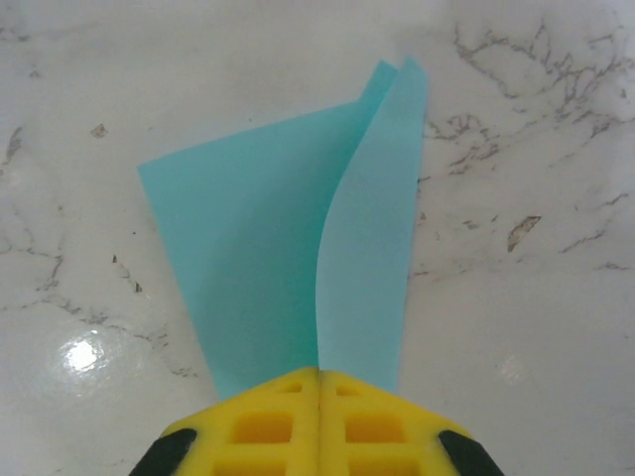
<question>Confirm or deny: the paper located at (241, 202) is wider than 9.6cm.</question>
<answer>no</answer>
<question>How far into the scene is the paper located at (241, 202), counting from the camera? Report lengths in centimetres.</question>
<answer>Somewhere near 11.1cm.</answer>
